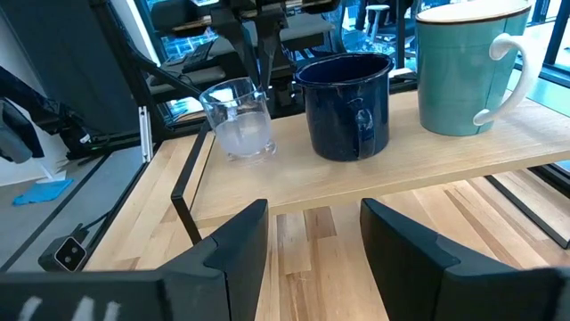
Taken left-right from the claw, the black mug at x=346, y=105 is located 41 millimetres to the right.
Projected onto the approach axis, the distance from the fingertips to the black mug at x=346, y=105 comes to 174 millimetres.
The planar move that aligns the end effector with the teal mug at x=468, y=66 is 155 millimetres to the right and 45 millimetres up.
Along where the gripper points, the separation between its tips and the teal mug at x=468, y=66 is 184 millimetres.
